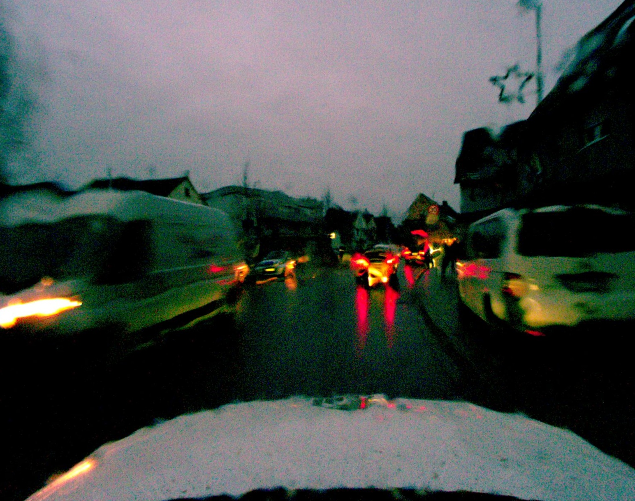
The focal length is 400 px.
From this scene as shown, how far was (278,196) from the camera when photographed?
6137cm

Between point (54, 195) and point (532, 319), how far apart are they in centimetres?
662

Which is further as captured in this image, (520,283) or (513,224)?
(513,224)

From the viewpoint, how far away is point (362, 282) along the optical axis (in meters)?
17.5

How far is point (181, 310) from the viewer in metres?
6.17

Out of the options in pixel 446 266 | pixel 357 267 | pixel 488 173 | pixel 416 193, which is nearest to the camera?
pixel 357 267

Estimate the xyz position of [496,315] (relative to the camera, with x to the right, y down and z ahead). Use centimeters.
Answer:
(245, 87, 533)

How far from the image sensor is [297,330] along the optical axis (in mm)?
7603

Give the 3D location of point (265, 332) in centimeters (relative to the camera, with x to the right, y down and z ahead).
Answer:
(-94, 148, 738)

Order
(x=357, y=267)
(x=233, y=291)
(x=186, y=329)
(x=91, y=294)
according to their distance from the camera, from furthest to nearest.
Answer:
(x=357, y=267) > (x=233, y=291) > (x=186, y=329) > (x=91, y=294)

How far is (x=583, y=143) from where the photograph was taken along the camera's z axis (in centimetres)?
1414

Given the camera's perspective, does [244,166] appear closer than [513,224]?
No

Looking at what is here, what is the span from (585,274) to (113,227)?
6.06 metres

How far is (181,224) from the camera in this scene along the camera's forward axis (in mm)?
6503

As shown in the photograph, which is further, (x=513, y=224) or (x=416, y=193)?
(x=416, y=193)

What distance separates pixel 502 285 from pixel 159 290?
15.1ft

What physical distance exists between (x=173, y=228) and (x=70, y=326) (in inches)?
89.6

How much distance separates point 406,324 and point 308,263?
3074cm

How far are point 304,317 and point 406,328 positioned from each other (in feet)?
8.32

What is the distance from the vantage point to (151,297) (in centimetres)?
548

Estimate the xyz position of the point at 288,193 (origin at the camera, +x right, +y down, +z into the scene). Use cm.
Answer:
(-526, -1031, 7344)

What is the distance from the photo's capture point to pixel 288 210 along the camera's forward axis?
64.0m

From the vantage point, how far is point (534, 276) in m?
4.80
